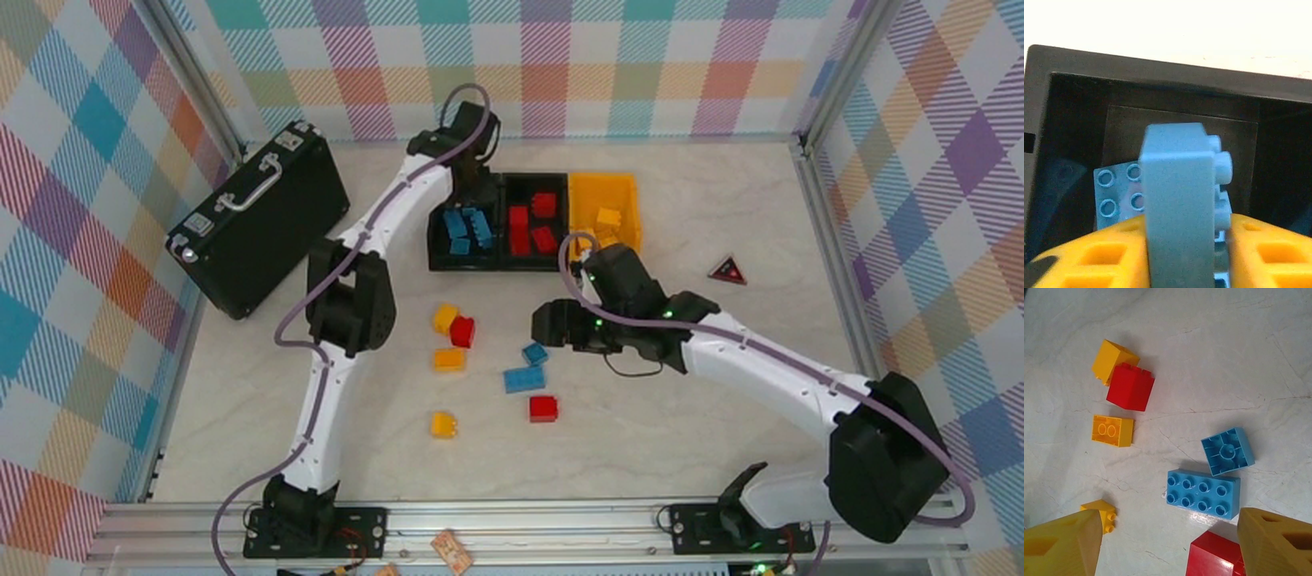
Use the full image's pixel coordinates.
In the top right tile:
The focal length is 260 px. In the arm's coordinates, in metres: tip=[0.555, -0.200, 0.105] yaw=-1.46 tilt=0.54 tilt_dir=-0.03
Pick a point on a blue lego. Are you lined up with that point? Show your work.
Blue lego: at (1179, 188)
Going straight down, the gripper lands at: (1190, 228)
Offset right in the picture: about -0.005 m
Offset up in the picture: about 0.018 m
Picture right, in the arm's axes = (cos(yaw), sin(yaw)) = (cos(-1.46), sin(-1.46)) = (0.111, -0.994)
Picture up, in the arm's axes = (-sin(yaw), cos(yaw)) = (0.994, 0.111)
Move = offset right * picture right + offset up * picture up = -0.005 * (0.111, -0.994) + 0.018 * (0.994, 0.111) = (0.017, 0.007) m
Target = tip + move = (0.555, -0.200) + (0.017, 0.007) = (0.572, -0.193) m
Length of the move = sqrt(0.017^2 + 0.007^2) = 0.018 m
Lined up (within 0.02 m)? 0.018 < 0.02, so yes
